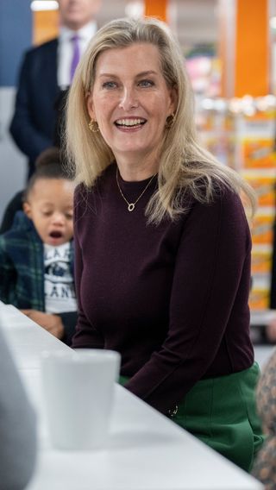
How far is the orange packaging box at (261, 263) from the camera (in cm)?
1159.4
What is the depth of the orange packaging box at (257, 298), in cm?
1162.5
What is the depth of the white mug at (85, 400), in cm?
173.8
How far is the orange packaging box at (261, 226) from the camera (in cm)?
1166.3
